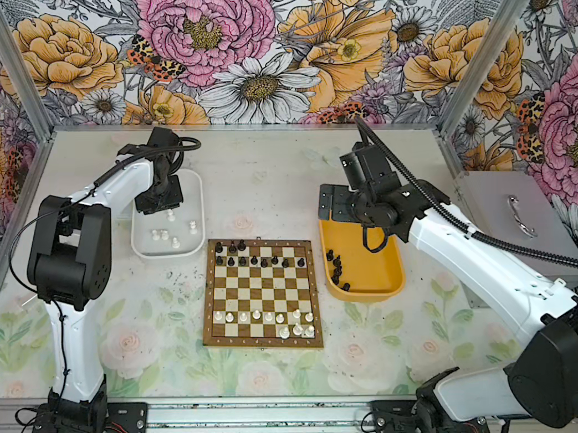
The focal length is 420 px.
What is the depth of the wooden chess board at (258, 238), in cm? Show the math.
Real size: about 23.2 cm
Edges: (209, 239), (308, 238)
Size in pixels = sqrt((308 - 209)^2 + (239 - 238)^2) = 99 px
Distance = focal length * real size / size in pixels = 420 * 23.2 / 99 = 98.4 cm
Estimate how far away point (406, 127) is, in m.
1.30
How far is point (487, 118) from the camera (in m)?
1.11
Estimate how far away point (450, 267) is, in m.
0.54
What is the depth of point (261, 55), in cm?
110.3
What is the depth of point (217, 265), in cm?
94.4
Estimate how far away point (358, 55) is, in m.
1.11
